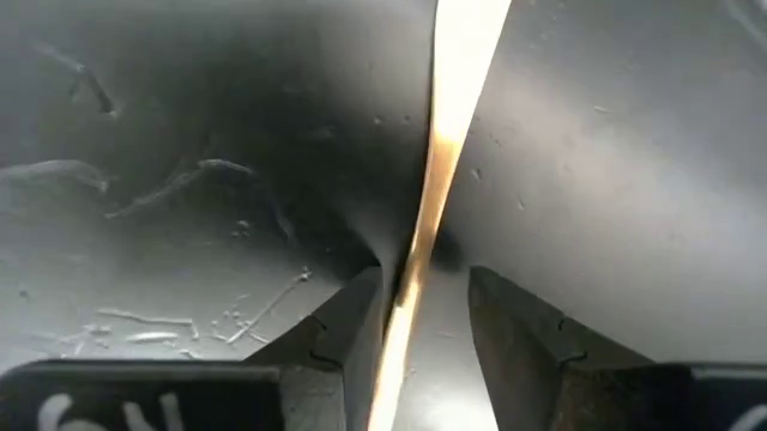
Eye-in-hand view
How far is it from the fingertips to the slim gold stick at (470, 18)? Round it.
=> 3 inches
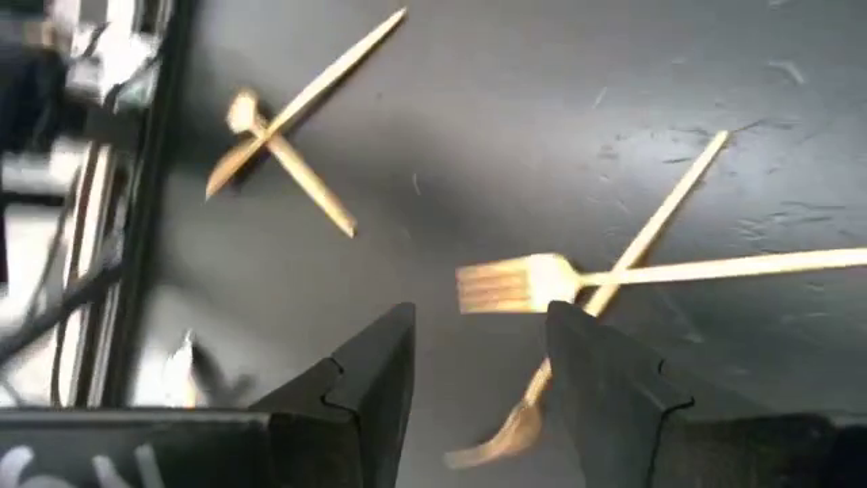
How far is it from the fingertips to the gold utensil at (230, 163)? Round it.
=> 13 inches
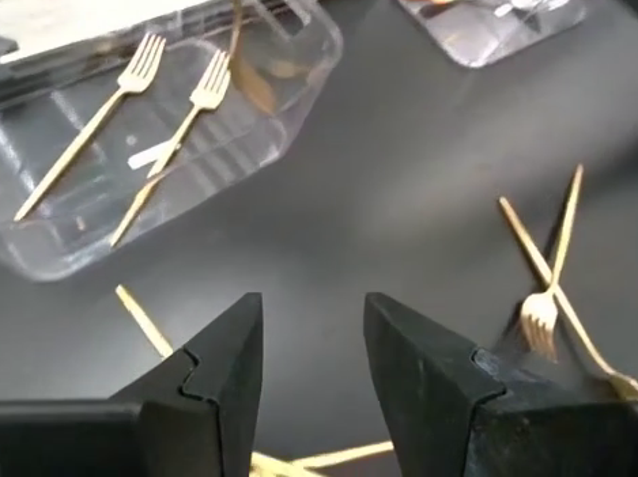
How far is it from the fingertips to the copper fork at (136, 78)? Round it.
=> 13 inches
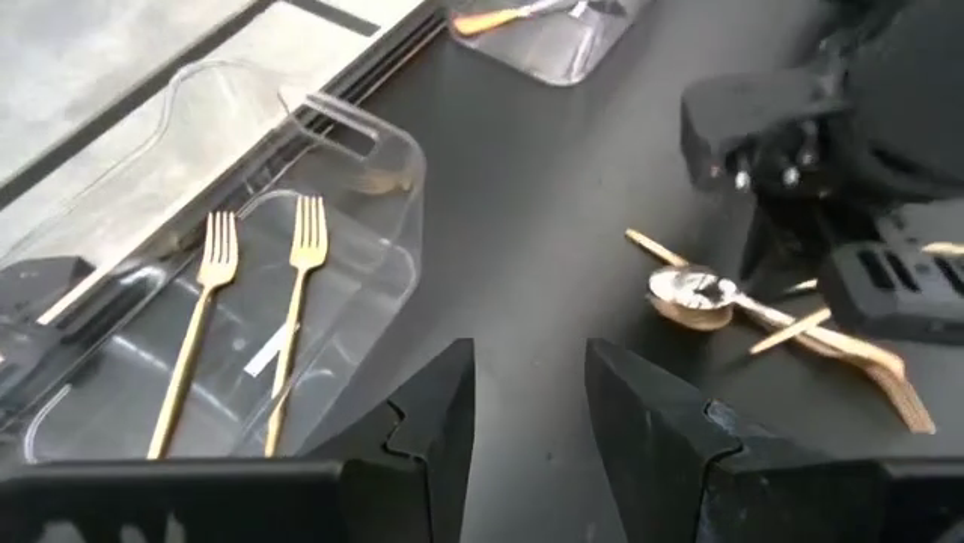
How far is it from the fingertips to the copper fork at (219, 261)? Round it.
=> 12 inches
